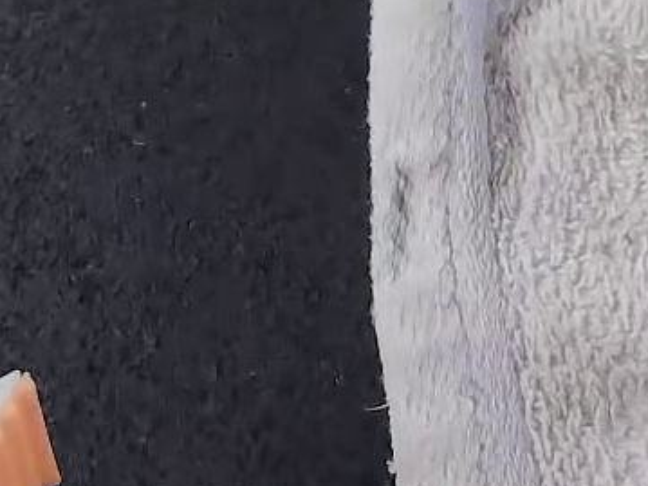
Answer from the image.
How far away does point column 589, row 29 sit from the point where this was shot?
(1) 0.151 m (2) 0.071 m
(1) 0.151 m

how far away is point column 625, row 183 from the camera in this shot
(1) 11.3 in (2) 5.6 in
(2) 5.6 in

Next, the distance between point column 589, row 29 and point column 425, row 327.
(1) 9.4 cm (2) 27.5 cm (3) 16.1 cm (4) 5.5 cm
(4) 5.5 cm

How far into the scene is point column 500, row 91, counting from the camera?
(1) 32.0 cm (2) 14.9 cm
(2) 14.9 cm

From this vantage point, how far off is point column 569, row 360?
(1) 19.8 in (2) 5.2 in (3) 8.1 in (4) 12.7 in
(2) 5.2 in

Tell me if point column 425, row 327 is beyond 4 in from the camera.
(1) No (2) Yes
(2) Yes

